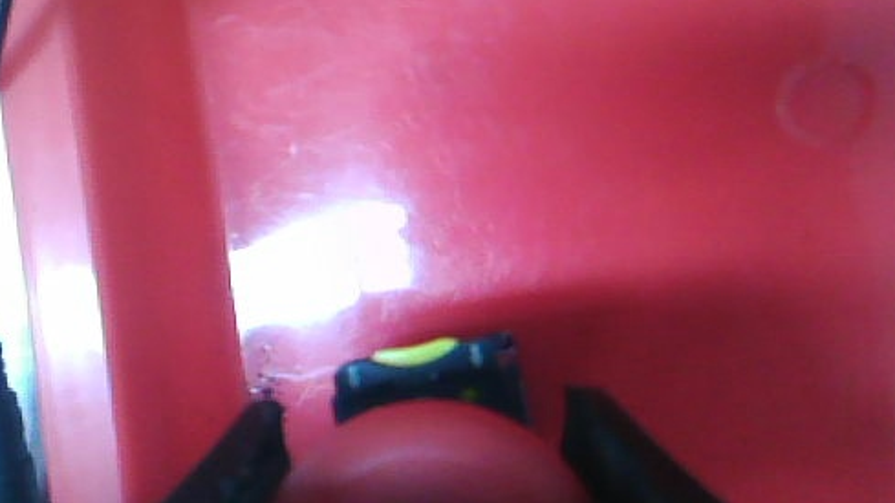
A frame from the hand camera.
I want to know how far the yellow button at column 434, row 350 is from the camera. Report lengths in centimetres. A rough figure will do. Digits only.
14

